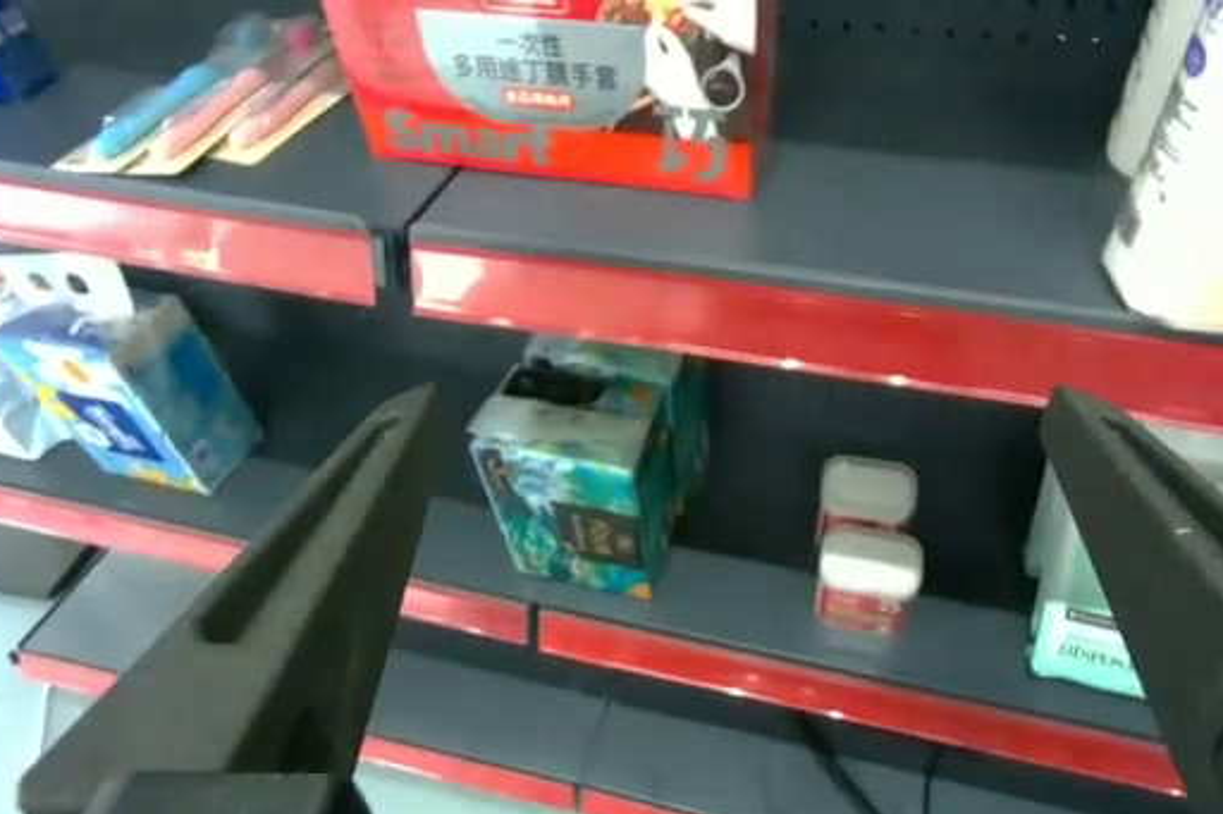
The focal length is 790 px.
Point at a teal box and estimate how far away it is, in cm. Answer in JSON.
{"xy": [125, 373], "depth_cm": 65.2}
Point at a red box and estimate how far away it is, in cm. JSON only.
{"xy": [603, 91], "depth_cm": 40.5}
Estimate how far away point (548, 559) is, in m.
0.681
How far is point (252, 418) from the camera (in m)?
0.794
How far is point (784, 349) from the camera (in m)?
0.394
